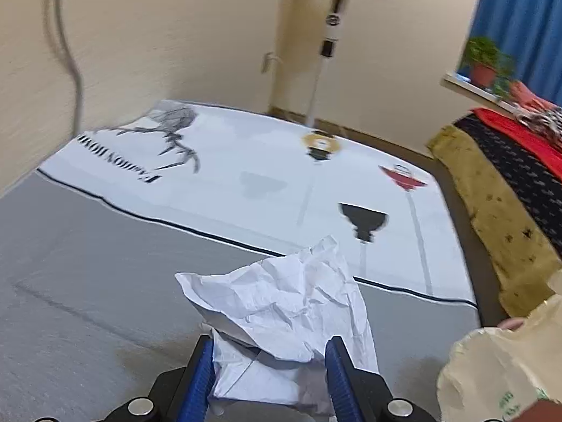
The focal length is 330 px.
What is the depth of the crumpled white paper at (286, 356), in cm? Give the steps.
Physical span ≈ 6.6 cm
Edge pixels: (262, 259), (300, 411)
Span in the image = √((300 - 262)² + (411 - 259)²) = 157 px
Distance = focal length × physical span / span in the image = 330 × 6.6 / 157 = 13.9 cm
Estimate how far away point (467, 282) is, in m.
0.30
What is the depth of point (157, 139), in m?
0.40
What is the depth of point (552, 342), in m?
0.14
